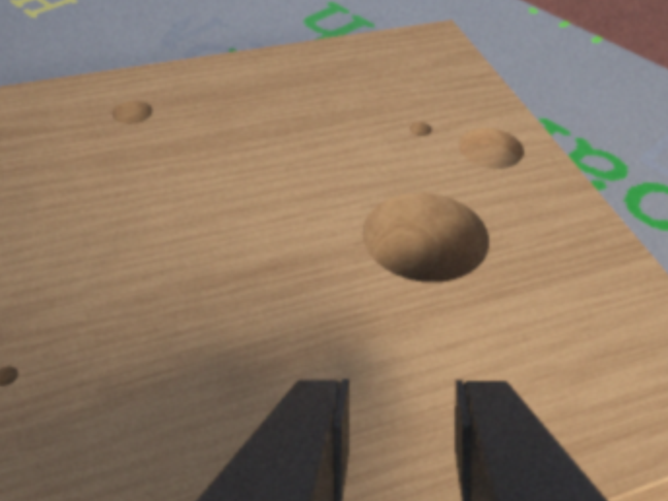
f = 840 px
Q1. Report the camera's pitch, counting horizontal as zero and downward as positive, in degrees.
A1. 46

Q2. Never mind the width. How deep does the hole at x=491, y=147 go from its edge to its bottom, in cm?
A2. 0.6

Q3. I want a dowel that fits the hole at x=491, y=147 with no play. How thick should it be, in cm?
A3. 1.8

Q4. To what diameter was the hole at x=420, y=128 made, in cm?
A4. 0.6

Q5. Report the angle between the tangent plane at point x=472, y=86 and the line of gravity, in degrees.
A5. 90

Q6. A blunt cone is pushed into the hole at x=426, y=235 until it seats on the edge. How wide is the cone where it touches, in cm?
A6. 3.1

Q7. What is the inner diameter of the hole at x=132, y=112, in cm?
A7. 1.1

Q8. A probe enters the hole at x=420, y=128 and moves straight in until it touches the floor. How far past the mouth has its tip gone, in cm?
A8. 0.4

